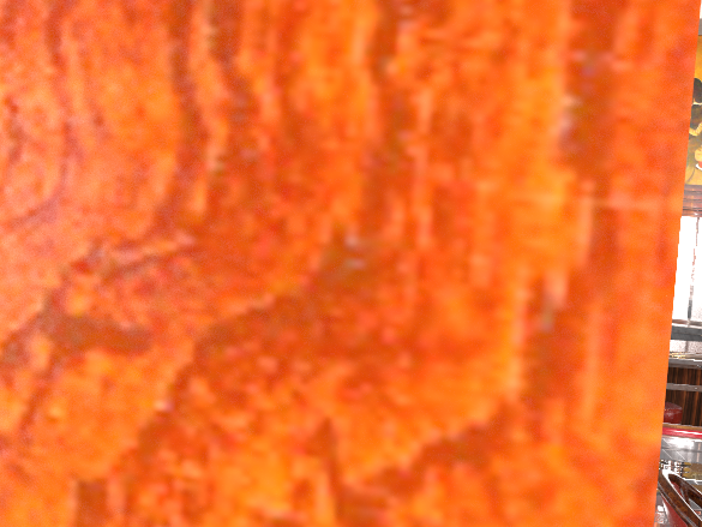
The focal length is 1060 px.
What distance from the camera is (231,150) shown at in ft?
1.50

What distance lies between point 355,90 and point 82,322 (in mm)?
160

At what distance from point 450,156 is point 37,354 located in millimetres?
205

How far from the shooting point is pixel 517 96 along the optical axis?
1.41 ft

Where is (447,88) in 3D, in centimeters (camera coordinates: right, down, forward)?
(4, -7, 44)

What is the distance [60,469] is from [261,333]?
113 mm

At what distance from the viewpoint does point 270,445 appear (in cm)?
46

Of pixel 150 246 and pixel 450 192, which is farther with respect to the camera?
pixel 150 246

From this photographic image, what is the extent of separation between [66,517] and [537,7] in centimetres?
30

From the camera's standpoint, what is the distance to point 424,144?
1.44 feet

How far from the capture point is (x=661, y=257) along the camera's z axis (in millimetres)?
419

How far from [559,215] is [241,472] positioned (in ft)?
0.57

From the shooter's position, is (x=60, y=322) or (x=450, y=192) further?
(x=60, y=322)

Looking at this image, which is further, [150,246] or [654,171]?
[150,246]

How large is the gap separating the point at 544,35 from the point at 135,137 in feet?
0.60

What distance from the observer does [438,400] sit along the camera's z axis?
0.44 meters

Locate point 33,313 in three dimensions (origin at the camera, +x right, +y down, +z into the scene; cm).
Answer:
(-14, 2, 48)

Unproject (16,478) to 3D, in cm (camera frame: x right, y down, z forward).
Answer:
(-15, 10, 49)

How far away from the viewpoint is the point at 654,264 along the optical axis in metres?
0.42

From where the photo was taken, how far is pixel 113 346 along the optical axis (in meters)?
0.47

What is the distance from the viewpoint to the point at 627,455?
426mm
